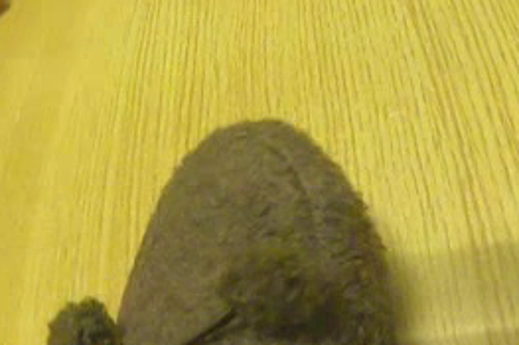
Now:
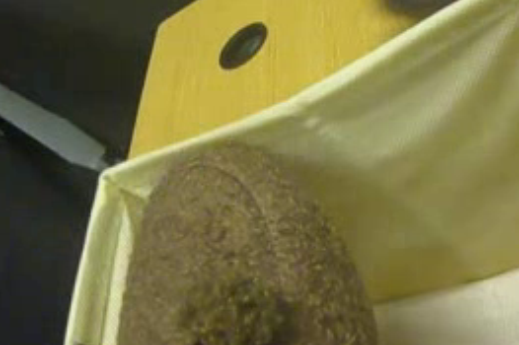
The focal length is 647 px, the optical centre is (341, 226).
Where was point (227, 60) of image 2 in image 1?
out of view
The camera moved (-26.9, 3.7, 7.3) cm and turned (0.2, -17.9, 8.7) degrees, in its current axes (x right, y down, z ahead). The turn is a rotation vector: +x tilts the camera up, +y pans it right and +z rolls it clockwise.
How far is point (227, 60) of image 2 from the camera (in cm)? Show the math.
Same point in image 1: out of view, so can't triangulate
Estimated depth ~ 58.2 cm
